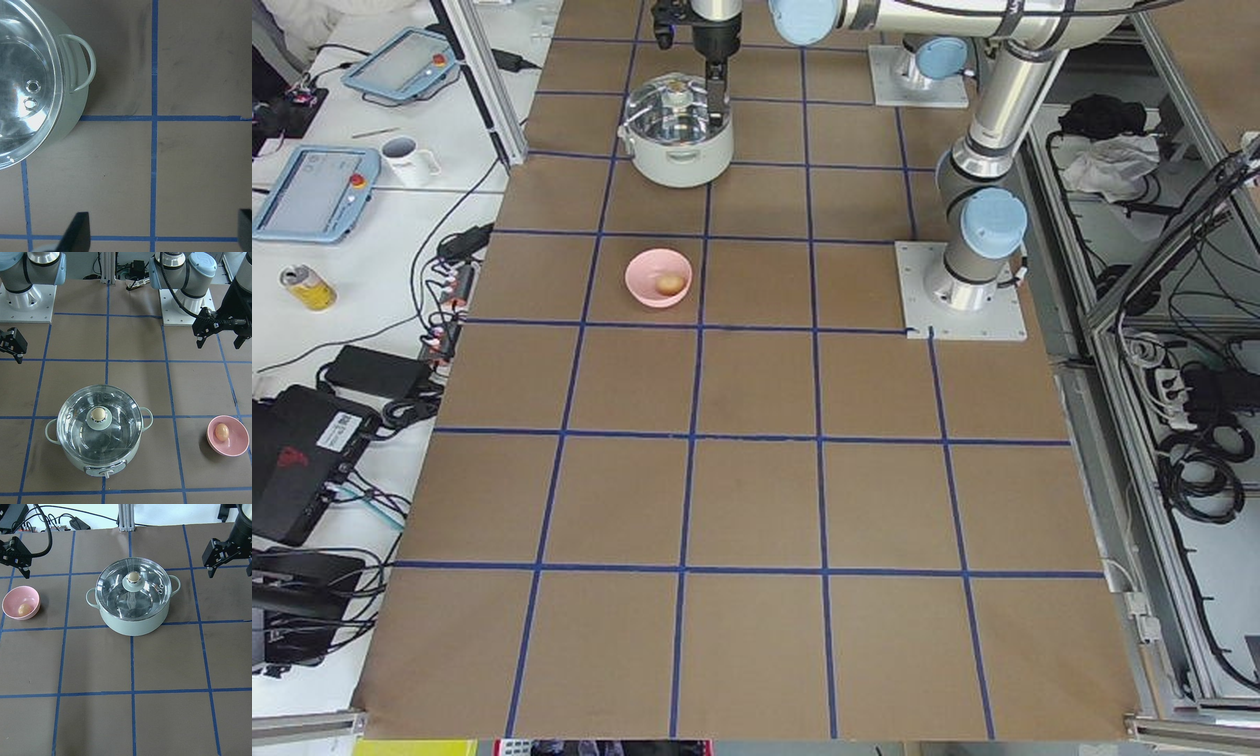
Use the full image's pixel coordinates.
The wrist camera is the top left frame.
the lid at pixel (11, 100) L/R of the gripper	left
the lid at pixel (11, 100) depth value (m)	0.348
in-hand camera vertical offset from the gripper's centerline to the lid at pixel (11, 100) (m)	0.077 up
